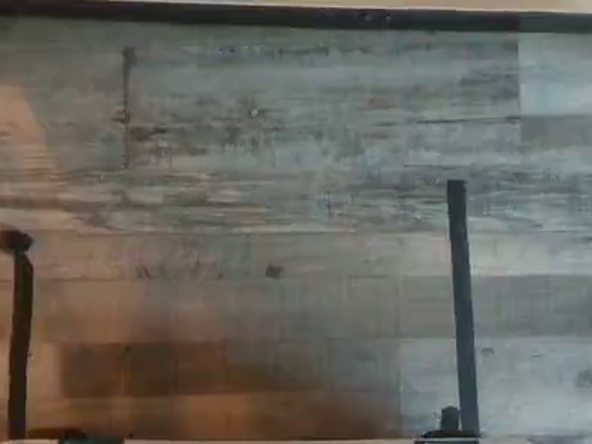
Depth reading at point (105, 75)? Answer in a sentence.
Its depth is about 95 cm.

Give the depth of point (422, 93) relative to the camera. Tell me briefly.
Looks like 98 cm.

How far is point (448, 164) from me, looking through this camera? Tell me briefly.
Approximately 97 cm.

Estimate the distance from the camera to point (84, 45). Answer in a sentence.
It's about 95 cm away.

